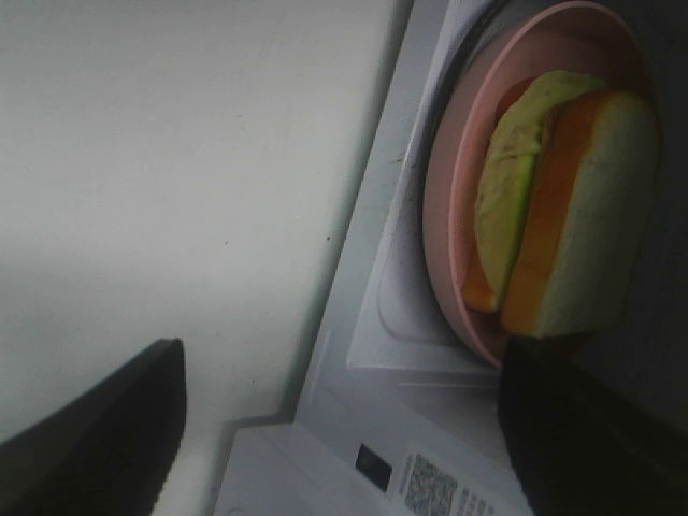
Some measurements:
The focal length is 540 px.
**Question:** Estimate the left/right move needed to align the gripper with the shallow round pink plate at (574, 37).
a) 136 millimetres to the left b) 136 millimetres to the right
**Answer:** b

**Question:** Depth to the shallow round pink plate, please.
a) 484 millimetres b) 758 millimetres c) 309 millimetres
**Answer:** c

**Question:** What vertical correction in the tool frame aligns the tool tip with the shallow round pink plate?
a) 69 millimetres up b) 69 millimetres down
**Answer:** a

